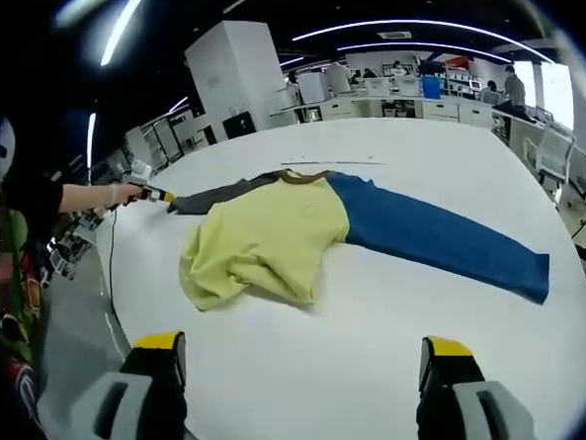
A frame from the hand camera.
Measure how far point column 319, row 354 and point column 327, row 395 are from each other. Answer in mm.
41 millimetres
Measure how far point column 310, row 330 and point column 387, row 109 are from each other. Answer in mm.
4999 millimetres
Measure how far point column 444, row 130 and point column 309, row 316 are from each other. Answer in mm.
818 millimetres
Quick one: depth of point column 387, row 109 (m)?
3.875 metres
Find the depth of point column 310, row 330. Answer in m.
0.182 metres
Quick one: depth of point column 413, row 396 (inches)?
3.9 inches
